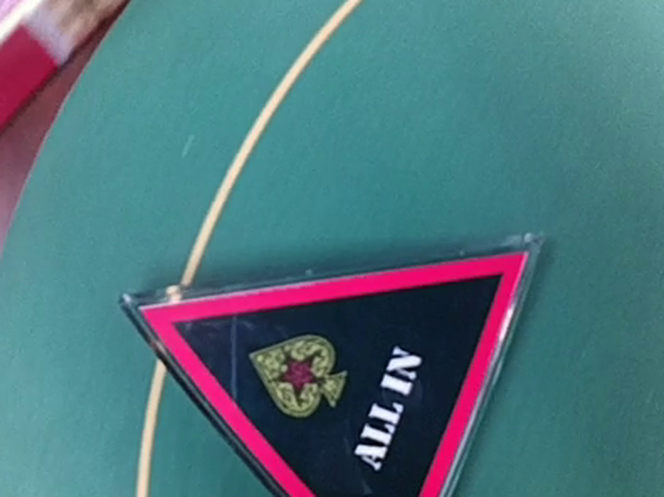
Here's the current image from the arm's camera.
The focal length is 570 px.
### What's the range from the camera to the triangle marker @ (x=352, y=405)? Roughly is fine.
9 centimetres

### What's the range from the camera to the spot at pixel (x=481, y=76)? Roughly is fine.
10 centimetres

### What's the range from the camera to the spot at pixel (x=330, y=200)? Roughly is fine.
10 centimetres

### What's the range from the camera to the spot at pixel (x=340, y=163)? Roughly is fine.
10 centimetres

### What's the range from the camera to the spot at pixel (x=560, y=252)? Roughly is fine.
10 centimetres

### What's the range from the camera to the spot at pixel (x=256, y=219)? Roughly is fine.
10 centimetres

